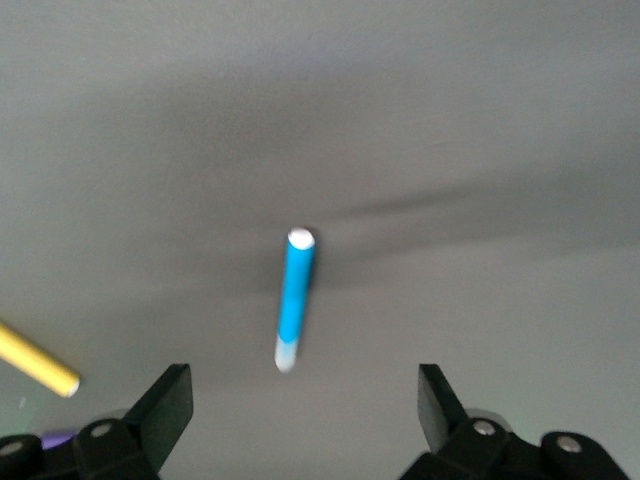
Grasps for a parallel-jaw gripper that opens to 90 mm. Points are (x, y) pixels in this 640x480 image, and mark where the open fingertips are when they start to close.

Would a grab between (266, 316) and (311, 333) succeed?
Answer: Yes

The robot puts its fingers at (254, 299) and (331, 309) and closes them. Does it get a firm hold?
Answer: Yes

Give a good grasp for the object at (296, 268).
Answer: [[267, 296], [319, 304]]

